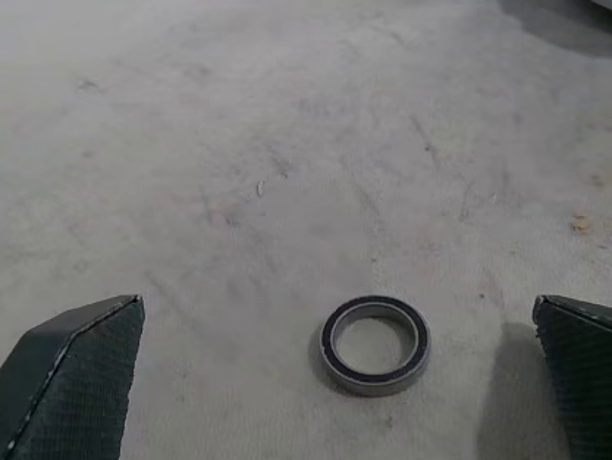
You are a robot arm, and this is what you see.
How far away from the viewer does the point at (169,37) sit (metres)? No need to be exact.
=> Approx. 0.21 m.
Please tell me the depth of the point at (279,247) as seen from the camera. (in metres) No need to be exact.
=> Approx. 0.13 m.
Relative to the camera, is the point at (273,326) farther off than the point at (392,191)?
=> No.
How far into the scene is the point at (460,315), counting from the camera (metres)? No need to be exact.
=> Approx. 0.11 m.
